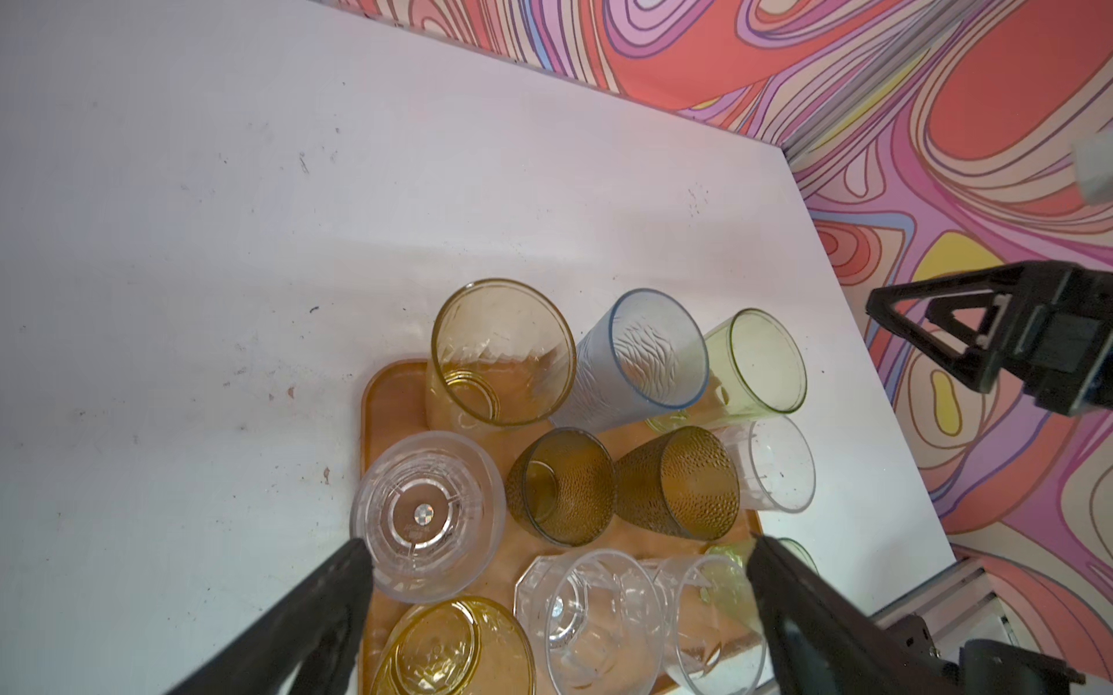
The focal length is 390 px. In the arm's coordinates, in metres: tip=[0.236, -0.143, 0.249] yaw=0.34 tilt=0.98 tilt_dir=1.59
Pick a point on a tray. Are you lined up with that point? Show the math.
Tray: at (392, 397)
Where the gripper would land if it went straight down: (419, 550)
Error right in the picture: about -0.035 m
Error up in the picture: about 0.105 m
Picture right, in the arm's axes = (cos(yaw), sin(yaw)) = (cos(0.34), sin(0.34)) = (0.943, 0.333)
Picture up, in the arm's axes = (-sin(yaw), cos(yaw)) = (-0.333, 0.943)
Move = error right * picture right + error up * picture up = -0.035 * (0.943, 0.333) + 0.105 * (-0.333, 0.943) = (-0.068, 0.087) m
Target = tip + move = (0.236, -0.143) + (-0.068, 0.087) = (0.168, -0.056) m
Length of the move = sqrt((-0.068)^2 + 0.087^2) = 0.110 m
Lined up (within 0.02 m)? 0.110 >= 0.02, so no
